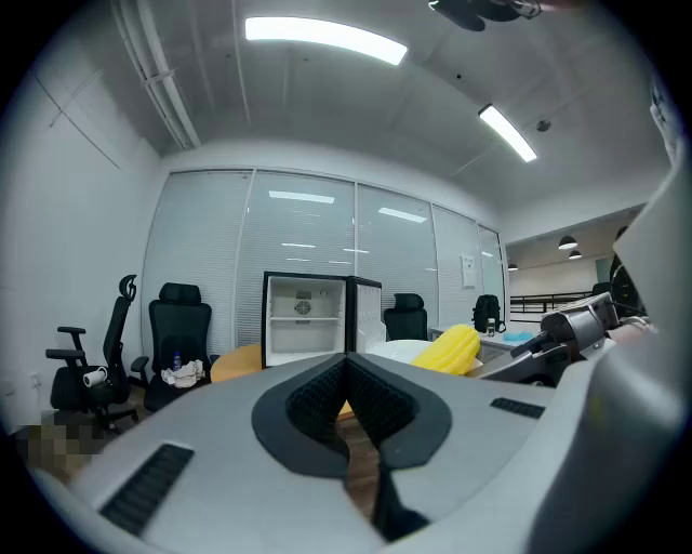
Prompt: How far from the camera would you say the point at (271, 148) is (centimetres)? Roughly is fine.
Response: 145

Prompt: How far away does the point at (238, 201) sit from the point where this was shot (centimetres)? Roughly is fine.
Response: 131

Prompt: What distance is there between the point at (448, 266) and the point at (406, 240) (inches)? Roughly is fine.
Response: 29

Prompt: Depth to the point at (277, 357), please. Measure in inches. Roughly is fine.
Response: 29

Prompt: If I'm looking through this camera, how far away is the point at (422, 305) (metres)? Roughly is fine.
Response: 1.53

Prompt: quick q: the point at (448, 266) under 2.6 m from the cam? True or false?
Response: true

